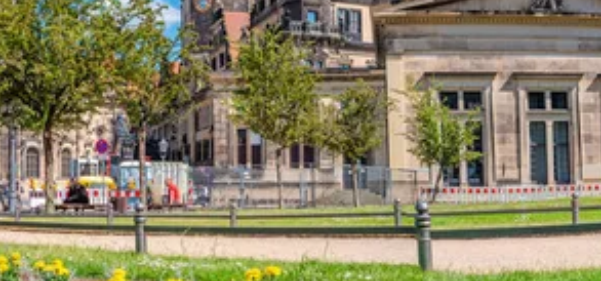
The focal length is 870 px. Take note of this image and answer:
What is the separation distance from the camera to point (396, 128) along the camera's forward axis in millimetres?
43045

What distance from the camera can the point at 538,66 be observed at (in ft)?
145

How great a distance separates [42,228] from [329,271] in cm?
1252

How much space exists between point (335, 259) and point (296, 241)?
4.58 meters

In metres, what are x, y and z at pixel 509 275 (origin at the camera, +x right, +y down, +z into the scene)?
(2.69, 1.73, 11.23)

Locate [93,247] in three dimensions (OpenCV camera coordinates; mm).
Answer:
(-4131, 2120, 17487)

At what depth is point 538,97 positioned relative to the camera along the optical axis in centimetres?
4469

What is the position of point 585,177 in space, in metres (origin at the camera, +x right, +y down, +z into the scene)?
(14.65, 1.89, 44.65)

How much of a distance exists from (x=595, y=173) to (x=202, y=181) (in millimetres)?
20435

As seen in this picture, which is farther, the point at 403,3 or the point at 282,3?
the point at 282,3

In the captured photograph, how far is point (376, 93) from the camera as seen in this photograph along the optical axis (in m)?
48.2

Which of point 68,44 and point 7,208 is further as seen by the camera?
point 7,208

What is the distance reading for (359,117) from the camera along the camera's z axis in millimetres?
43285

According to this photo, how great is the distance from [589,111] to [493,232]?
34.4m

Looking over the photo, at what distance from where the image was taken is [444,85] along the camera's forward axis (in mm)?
43171

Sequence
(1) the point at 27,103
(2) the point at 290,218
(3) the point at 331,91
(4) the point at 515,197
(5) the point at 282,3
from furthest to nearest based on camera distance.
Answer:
(5) the point at 282,3, (3) the point at 331,91, (4) the point at 515,197, (1) the point at 27,103, (2) the point at 290,218

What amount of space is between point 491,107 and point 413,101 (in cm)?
475

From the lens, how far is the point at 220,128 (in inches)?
2397

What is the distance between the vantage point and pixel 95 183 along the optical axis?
46697 millimetres

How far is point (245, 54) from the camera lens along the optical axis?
141ft

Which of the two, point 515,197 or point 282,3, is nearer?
point 515,197

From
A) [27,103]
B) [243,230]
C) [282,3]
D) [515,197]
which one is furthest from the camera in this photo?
[282,3]

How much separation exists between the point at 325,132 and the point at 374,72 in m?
9.80
